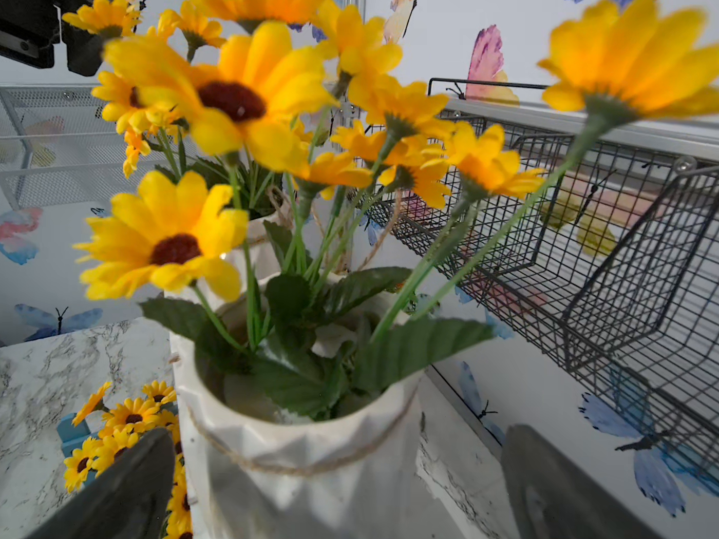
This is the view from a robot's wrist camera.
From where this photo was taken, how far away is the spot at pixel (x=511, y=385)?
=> 498 mm
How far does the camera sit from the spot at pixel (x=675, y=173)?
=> 286 mm
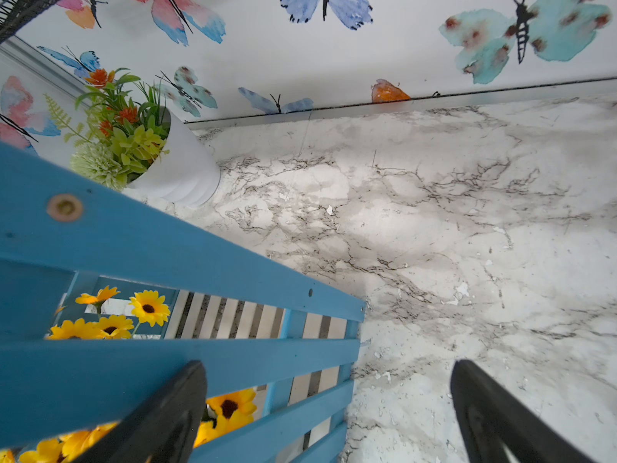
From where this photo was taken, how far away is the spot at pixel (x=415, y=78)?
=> 339 mm
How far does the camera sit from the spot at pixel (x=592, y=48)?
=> 248 mm
